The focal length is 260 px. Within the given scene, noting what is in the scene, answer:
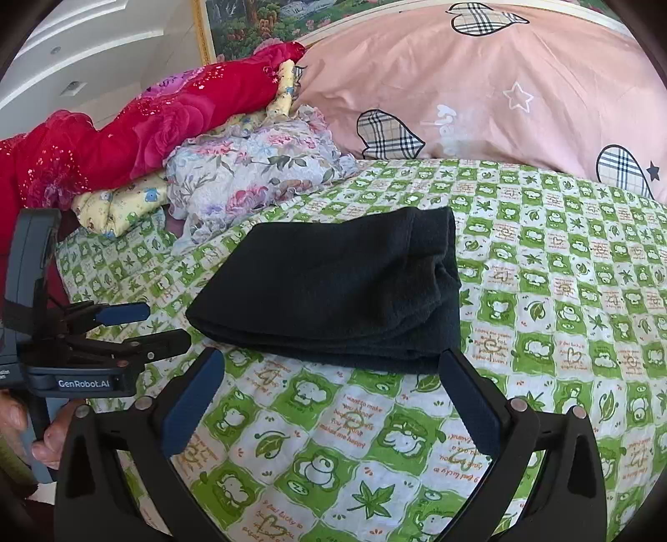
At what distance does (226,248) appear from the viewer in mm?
399

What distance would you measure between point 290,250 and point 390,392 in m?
0.153

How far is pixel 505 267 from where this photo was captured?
0.785 ft

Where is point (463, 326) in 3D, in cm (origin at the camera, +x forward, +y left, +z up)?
(19.9, -11.5, -4.5)

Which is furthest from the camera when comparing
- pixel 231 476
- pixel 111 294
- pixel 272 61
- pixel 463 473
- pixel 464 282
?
pixel 272 61

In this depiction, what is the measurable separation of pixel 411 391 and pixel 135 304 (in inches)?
10.08

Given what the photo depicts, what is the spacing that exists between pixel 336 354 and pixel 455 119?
48.0cm

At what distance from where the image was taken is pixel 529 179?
32.2 centimetres

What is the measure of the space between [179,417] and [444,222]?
0.662ft

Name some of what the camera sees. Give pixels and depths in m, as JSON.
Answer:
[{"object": "floral ruffled pillow", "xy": [254, 183], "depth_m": 0.496}]

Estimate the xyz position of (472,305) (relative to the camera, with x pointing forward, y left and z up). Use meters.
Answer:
(0.214, -0.133, -0.029)

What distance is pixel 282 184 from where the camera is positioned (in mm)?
514

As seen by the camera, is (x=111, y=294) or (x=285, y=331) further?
(x=111, y=294)

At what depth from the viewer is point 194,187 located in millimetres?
442

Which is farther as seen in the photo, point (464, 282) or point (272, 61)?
point (272, 61)

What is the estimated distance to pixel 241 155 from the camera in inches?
19.14

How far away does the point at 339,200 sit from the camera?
45.1cm

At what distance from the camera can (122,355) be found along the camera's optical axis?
0.351ft
